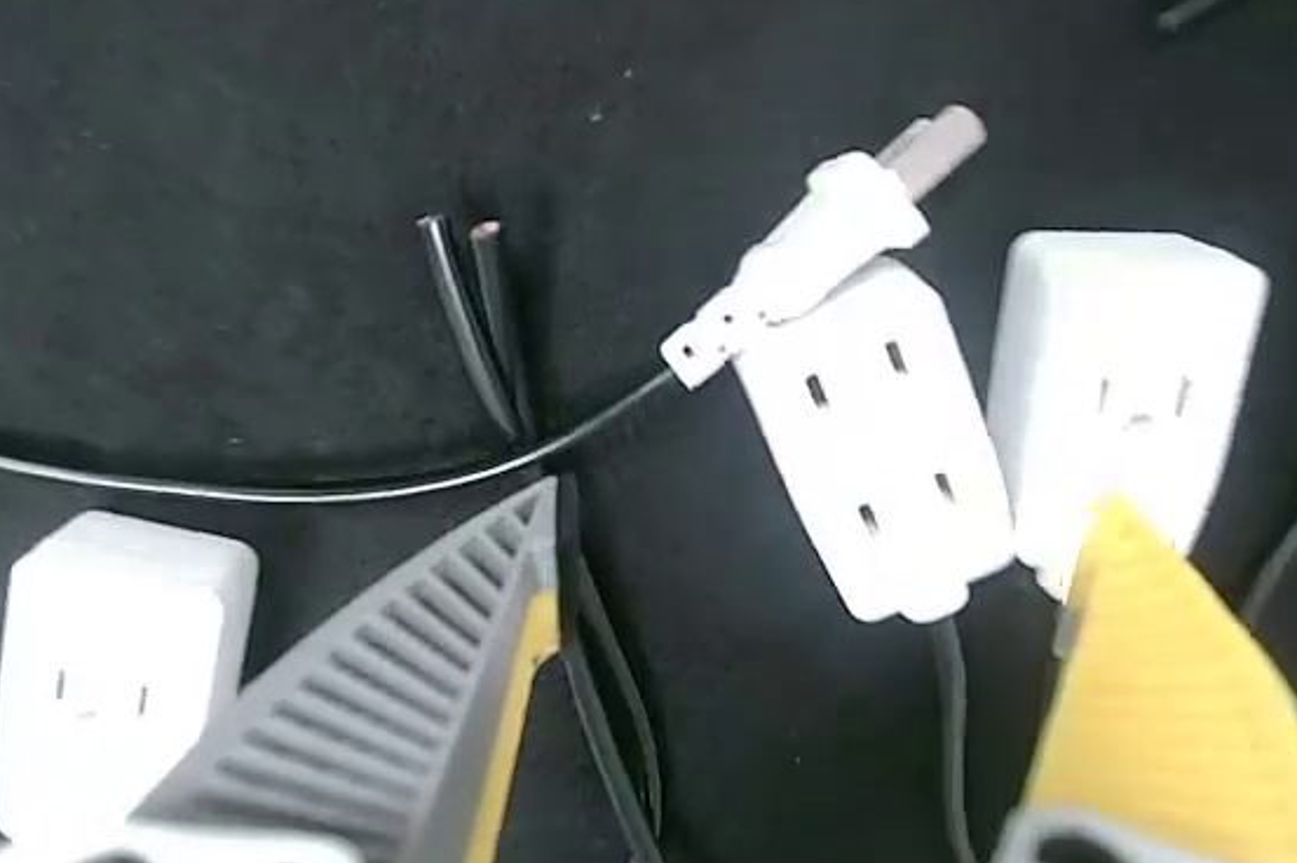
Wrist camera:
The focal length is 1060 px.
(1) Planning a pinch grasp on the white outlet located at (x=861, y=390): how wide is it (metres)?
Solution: Approx. 0.029 m
